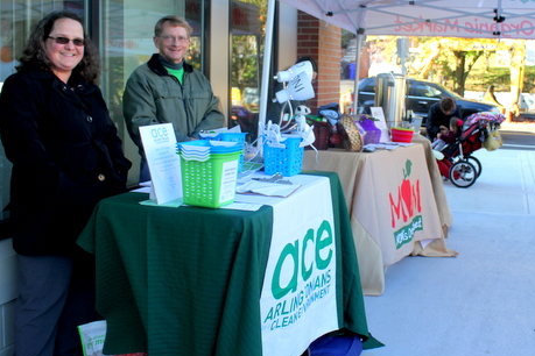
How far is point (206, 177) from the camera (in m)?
2.385
